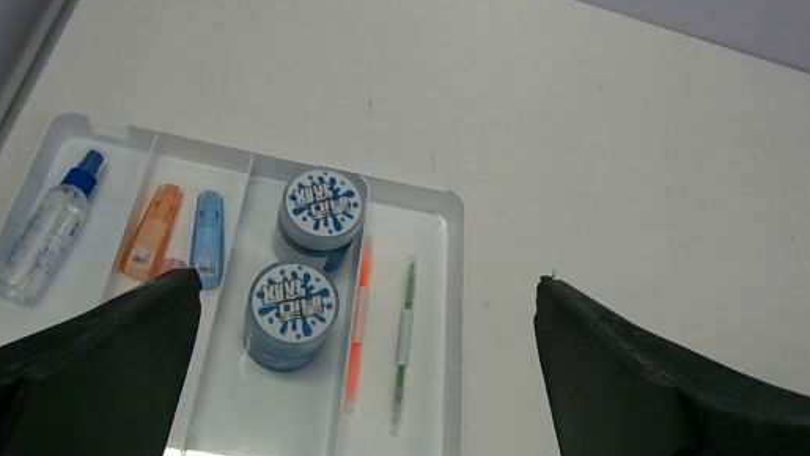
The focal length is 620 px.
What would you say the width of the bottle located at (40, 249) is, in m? 0.04 metres
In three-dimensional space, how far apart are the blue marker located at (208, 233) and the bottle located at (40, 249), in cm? 12 centimetres
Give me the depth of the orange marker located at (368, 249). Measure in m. 0.54 metres
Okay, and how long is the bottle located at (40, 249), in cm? 13 centimetres
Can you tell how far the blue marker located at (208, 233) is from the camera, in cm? 50 centimetres
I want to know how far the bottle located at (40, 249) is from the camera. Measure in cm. 46 centimetres
